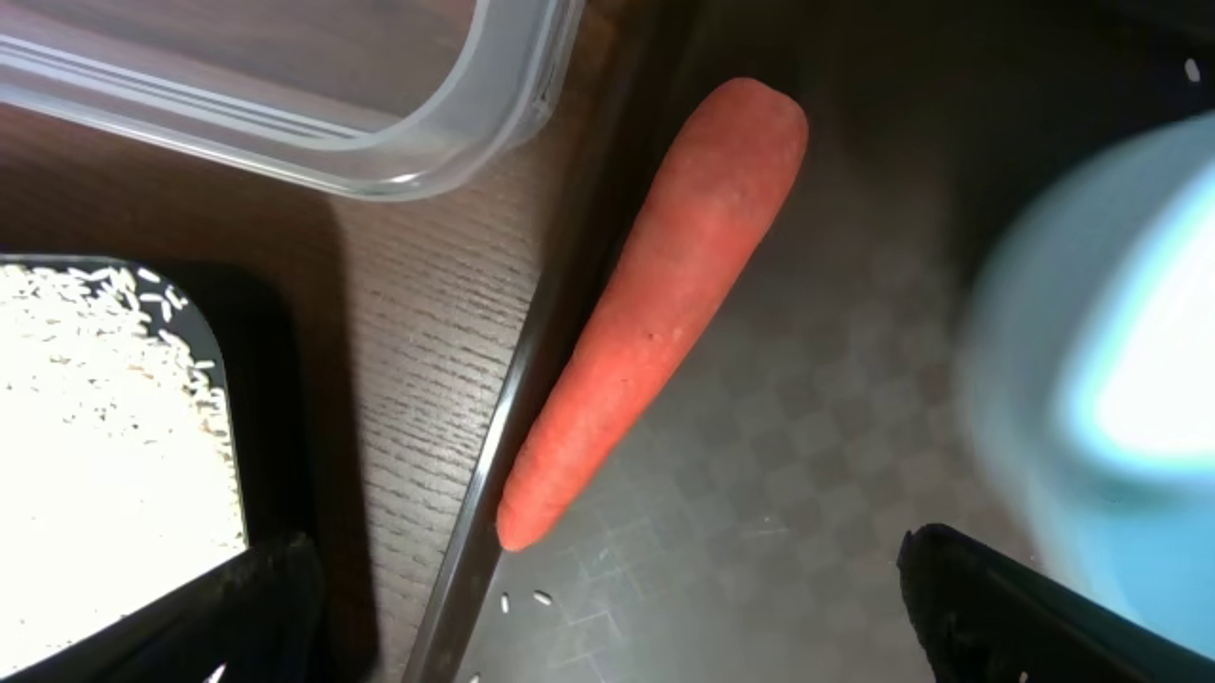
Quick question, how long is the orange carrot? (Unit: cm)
12.7 centimeters
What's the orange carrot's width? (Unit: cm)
2.5 centimeters
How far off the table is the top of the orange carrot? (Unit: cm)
3.0 centimeters
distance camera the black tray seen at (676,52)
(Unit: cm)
15.7 centimeters
